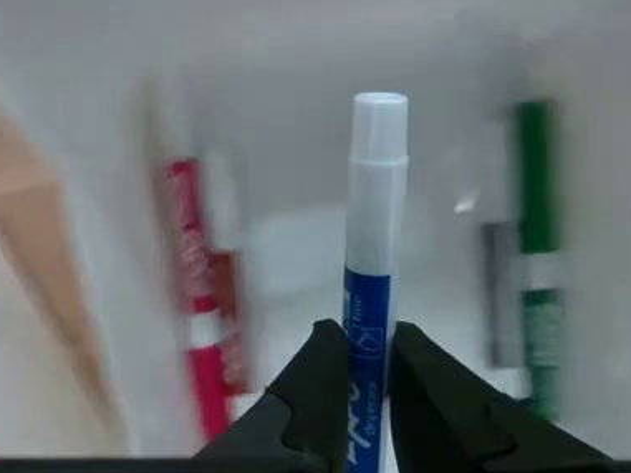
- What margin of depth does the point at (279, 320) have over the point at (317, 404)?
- approximately 0.107 metres
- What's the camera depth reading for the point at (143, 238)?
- approximately 0.163 metres
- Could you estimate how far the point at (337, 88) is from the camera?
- approximately 0.163 metres
